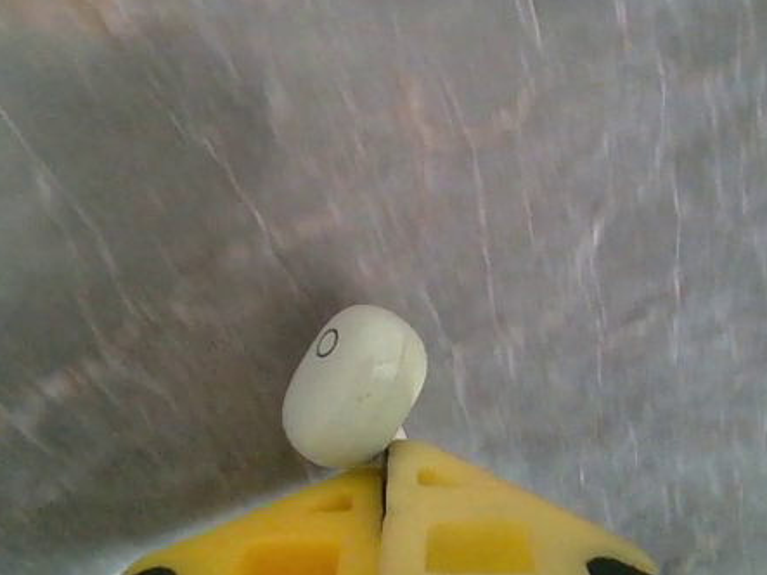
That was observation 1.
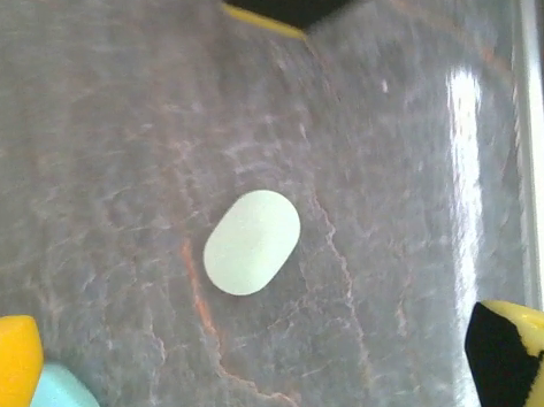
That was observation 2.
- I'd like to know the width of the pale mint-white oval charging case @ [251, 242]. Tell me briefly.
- Just about 41 millimetres.
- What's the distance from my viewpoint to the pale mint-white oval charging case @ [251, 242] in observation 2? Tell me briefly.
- The pale mint-white oval charging case @ [251, 242] in observation 2 sits about 239 millimetres away.
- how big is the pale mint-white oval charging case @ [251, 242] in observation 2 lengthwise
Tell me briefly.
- I make the pale mint-white oval charging case @ [251, 242] in observation 2 about 58 millimetres.
